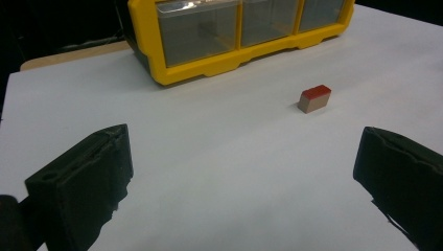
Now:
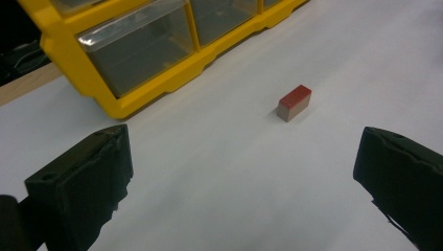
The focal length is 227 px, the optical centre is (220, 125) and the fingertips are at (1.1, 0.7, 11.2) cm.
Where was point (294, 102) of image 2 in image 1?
[315, 95]
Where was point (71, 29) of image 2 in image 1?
out of view
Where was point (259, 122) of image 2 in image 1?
[281, 110]
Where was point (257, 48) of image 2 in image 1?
[287, 60]
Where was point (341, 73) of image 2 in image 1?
[358, 89]
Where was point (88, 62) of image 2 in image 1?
[157, 26]
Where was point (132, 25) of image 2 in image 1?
[197, 7]
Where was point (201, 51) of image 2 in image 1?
[240, 50]
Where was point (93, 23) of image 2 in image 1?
out of view
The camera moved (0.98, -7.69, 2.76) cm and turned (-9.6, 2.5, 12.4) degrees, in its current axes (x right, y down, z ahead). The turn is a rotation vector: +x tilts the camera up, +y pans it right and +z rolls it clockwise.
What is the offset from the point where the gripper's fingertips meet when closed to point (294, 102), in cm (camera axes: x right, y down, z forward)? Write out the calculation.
Match in image 1: (315, 95)
Lens distortion: small
Without the rotation = (315, 95) rotated by (9.6, -2.5, -12.4) degrees = (295, 37)
Shift in y = 37 - 102 = -65 px
Pixels from centre = 37 - 125 = -88 px
Depth = (focal length * move down - pixels from centre * move ahead) / shift = (227 * (-7.69) - (-88) * 2.76) / (-65) = (-1745.63 - (-242.88)) / (-65) = -1502.75 / (-65) = 23.1 cm
Right of the camera = (x - centre x) * depth / focal length = (294 - 220) * 23.1 / 227 = 7.5 cm
Down from the camera = (y - centre y) * depth / focal length = (102 - 125) * 23.1 / 227 = -2.3 cm
Offset = (right, down, depth) - fingertips = (7.5, -2.3, 23.1) - (1.1, 0.7, 11.2) = (6.4, -3.0, 11.9) cm
Would the fingertips close on that exact spot? no
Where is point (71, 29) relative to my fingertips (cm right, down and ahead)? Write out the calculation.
Match in image 1: out of view, so can't triangulate
Depth: about 18.4 cm
Right of the camera = (x - centre x) * depth / focal length = (71 - 220) * 18.4 / 227 = -12.1 cm
Down from the camera = (y - centre y) * depth / focal length = (29 - 125) * 18.4 / 227 = -7.8 cm
Offset = (right, down, depth) - fingertips = (-12.1, -7.8, 18.4) - (1.1, 0.7, 11.2) = (-13.2, -8.5, 7.2) cm
Would the fingertips close on that exact spot? no
